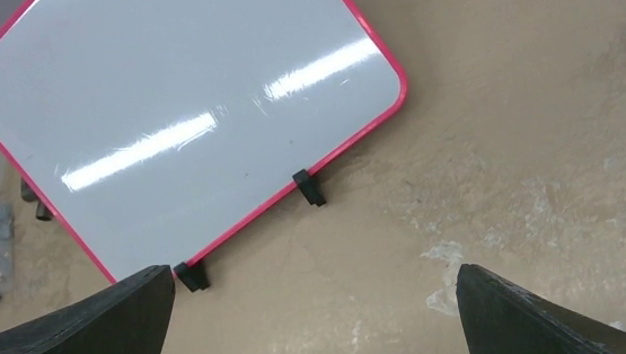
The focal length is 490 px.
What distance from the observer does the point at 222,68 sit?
0.42 m

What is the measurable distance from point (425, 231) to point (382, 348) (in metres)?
0.10

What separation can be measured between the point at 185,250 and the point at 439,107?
0.876 ft

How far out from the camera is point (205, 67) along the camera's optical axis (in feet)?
1.39

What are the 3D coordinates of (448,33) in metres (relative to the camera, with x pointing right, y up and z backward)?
(0.119, 0.126, -0.431)

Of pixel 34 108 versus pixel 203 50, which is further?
pixel 34 108

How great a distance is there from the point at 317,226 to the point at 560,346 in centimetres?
36.6

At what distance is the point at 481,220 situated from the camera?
380 millimetres

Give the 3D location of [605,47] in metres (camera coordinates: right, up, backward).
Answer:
(0.220, 0.097, -0.367)

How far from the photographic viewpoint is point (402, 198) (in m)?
0.41

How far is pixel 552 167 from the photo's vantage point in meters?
0.36

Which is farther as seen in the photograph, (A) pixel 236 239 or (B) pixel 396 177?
(A) pixel 236 239

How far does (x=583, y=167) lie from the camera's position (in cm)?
35.4

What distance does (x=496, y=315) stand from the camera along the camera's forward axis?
112 mm

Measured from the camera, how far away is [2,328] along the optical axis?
24.85 inches

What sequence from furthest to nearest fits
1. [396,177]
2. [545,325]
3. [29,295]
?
1. [29,295]
2. [396,177]
3. [545,325]

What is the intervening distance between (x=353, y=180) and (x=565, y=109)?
0.588 ft

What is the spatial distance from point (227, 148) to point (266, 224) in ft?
0.28

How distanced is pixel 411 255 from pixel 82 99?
325 mm

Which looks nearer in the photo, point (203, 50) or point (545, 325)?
point (545, 325)

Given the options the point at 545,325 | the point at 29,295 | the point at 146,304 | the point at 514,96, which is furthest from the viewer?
the point at 29,295

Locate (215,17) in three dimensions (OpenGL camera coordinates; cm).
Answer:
(-8.1, 13.3, -41.4)

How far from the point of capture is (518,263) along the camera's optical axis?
1.177ft
